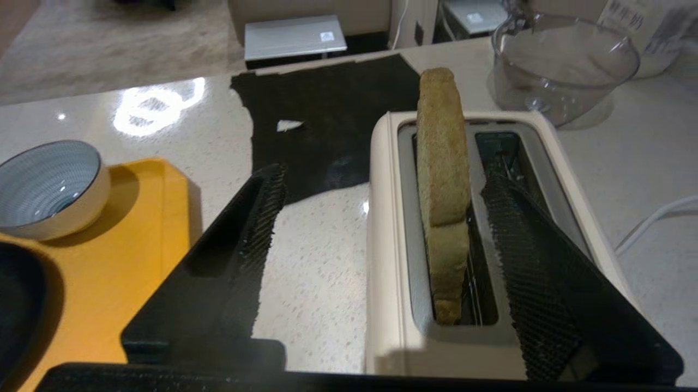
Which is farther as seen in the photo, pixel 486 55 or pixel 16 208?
pixel 486 55

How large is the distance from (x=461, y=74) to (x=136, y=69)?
7.370 feet

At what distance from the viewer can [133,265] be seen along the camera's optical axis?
0.363m

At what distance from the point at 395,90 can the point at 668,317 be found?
1.371 ft

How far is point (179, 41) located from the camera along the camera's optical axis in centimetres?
234.8

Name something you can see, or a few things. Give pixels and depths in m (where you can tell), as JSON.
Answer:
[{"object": "bread", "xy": [442, 163], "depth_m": 0.140}, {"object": "cream toaster", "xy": [392, 272], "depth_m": 0.175}, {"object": "clear glass jug", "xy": [562, 66]}]

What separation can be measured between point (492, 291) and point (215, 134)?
1.408ft

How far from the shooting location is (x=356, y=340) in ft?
1.032

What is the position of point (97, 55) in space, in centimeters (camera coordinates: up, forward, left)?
(92.4, 223.3, 163.2)

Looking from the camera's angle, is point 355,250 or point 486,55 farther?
point 486,55

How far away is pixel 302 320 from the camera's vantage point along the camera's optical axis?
326mm

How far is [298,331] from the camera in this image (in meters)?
0.320

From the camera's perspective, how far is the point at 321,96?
1.743 ft

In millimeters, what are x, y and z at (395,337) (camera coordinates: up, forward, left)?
(-63, 157, -20)

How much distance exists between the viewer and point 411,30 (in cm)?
162.4

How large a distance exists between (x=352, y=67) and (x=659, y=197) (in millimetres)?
453

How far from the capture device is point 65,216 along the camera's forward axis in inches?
13.45

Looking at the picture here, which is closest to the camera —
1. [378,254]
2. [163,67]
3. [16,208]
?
[378,254]
